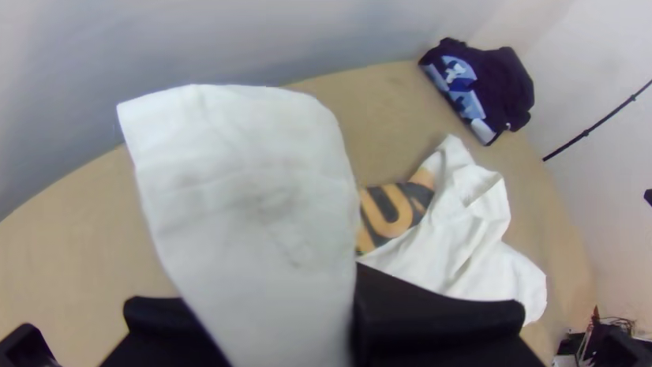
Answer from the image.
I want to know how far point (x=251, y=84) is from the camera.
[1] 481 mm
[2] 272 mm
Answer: 1
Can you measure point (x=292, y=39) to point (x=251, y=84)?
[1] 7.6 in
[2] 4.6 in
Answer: 2
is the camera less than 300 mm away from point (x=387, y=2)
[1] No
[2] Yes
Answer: 1
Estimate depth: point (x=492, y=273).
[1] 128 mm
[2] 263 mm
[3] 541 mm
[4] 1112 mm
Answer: 2
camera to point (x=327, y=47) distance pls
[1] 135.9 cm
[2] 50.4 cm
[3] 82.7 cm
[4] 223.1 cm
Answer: 2
